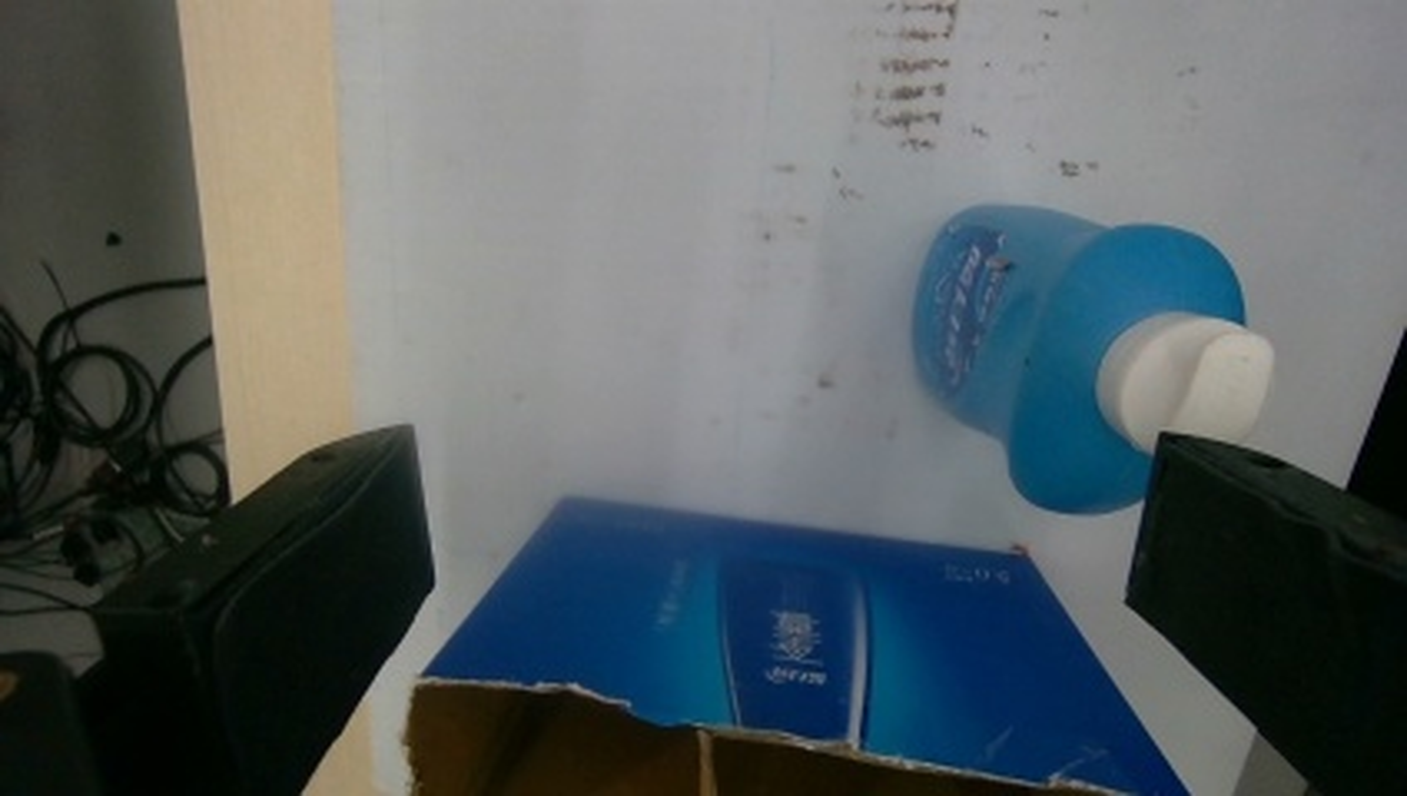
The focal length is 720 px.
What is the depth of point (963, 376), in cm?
25.9
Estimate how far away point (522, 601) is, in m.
0.281
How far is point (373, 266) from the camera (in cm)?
36.3
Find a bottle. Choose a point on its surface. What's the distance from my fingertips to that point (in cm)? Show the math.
Where the fingertips would meet: at (765, 446), depth: about 11.4 cm
Bottle: at (1086, 349), depth: about 17.5 cm
Ahead = object depth - fingertip depth = 17.5 - 11.4 = 6.1 cm
Right of the fingertips: about 8.4 cm
Down from the fingertips: about -1.9 cm
Total distance = sqrt(ahead^2 + right^2 + down^2) = sqrt(6.1^2 + 8.4^2 + (-1.9)^2) = 10.6 cm
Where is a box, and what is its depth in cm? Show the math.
Location: (691, 655)
Opposite edges: (446, 646), (1086, 646)
Size in the image = 1086 - 446 = 640 px
True size: about 25.1 cm
Depth = focal length * true size / size in the image = 720 * 25.1 / 640 = 28.2 cm
